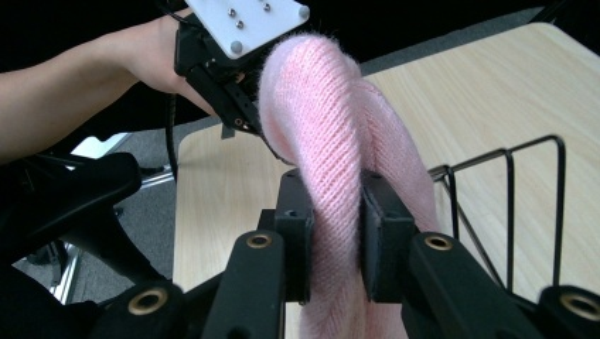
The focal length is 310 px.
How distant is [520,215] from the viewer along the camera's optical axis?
308 millimetres

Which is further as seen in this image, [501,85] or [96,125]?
[96,125]

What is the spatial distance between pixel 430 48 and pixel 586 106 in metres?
1.088

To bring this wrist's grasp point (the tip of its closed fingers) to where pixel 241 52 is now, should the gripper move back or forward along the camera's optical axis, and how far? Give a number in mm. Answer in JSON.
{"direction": "forward", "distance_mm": 55}

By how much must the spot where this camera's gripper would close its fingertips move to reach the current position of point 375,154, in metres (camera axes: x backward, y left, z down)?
(-0.002, -0.020, -0.014)

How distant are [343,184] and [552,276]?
30.2 cm

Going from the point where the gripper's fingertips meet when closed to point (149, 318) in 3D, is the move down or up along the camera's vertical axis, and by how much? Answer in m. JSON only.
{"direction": "down", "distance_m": 0.017}

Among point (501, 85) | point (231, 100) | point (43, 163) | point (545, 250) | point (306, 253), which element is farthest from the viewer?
point (43, 163)

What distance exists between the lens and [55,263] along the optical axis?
1.280m

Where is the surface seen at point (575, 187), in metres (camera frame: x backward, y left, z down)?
(-0.311, -0.282, 0.017)

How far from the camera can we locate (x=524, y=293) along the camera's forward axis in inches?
10.72

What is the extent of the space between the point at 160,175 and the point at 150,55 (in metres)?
1.286

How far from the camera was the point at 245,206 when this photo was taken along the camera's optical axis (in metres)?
0.393

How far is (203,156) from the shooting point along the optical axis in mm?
461

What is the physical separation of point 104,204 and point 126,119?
98.9 centimetres

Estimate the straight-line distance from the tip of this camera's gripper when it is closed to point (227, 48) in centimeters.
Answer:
10.2

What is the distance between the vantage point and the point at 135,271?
596mm

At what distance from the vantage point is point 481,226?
1.022ft

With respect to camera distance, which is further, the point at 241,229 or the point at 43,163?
the point at 43,163

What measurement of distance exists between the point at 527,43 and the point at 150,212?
1362 millimetres

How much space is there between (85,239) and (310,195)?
52.3 cm

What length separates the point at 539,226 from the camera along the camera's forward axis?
299mm

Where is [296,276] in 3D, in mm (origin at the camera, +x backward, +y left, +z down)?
(-80, 1, 28)

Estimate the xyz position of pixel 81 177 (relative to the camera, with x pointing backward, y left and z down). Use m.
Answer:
(-0.437, 0.312, 0.010)

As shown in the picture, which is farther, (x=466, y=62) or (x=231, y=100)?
(x=466, y=62)

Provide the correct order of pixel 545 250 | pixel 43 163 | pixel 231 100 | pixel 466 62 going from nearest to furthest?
1. pixel 231 100
2. pixel 545 250
3. pixel 466 62
4. pixel 43 163

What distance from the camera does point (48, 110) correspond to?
1.022ft
